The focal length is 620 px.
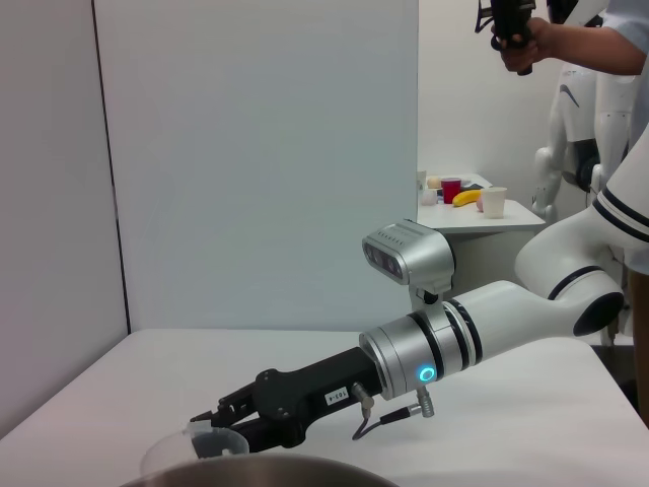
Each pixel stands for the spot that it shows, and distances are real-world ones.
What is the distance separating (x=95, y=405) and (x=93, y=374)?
8.2 centimetres

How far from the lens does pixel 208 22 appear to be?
0.75 m

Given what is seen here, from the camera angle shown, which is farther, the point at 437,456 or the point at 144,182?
the point at 144,182

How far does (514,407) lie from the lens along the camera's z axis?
60.2 cm

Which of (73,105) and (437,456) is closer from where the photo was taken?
(437,456)

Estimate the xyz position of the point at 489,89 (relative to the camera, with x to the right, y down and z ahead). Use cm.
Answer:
(63.1, -57.6, 228.8)

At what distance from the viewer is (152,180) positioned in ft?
2.66

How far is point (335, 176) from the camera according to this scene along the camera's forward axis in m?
0.78

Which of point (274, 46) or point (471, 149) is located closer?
point (274, 46)

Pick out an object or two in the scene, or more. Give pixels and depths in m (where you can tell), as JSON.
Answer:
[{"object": "cup", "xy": [182, 450], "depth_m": 0.403}, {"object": "person", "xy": [589, 42]}, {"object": "side table", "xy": [477, 214], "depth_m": 1.789}]

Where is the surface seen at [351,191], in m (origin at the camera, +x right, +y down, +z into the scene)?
(0.043, -0.070, 0.782)

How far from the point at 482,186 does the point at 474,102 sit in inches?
15.09

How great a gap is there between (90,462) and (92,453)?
15mm

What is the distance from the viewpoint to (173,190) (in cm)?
81.0

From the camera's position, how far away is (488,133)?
91.74 inches

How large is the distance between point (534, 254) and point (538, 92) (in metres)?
1.93

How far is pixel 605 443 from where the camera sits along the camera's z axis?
1.756ft

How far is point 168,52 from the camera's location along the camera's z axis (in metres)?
0.77
